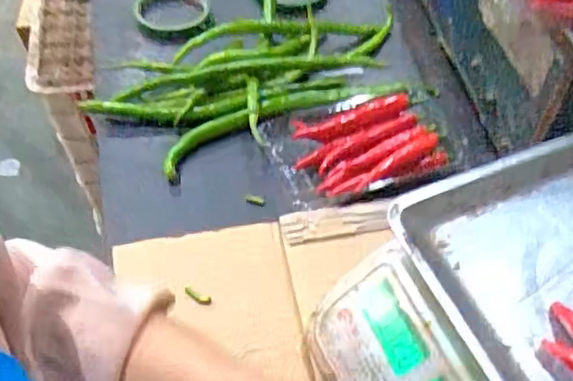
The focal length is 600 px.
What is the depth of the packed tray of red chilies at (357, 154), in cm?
58.9
